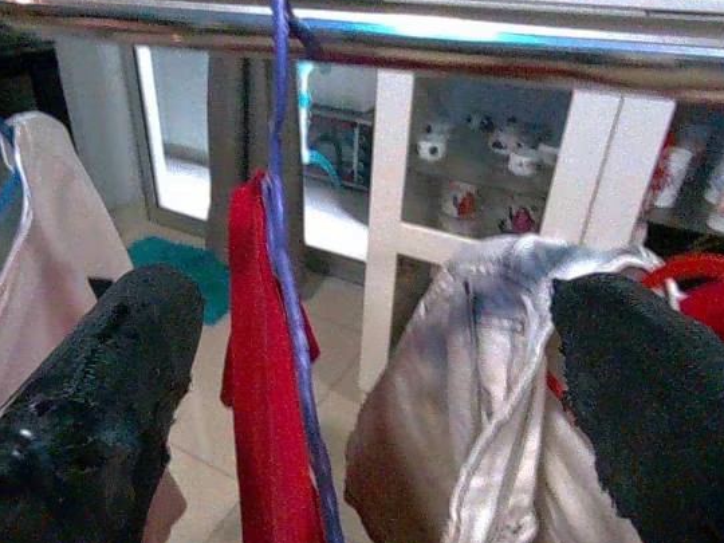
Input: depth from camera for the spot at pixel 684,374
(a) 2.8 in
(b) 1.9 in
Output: a
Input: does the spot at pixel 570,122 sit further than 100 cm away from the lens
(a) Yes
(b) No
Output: b
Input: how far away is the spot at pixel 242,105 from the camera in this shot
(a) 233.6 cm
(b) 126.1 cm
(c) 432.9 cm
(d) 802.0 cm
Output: b
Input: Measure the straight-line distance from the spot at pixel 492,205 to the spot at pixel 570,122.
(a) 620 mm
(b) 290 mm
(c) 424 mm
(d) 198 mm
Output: b
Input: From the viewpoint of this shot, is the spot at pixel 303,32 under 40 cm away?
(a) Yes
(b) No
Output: a
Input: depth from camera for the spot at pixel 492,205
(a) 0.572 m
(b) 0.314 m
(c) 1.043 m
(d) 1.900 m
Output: c
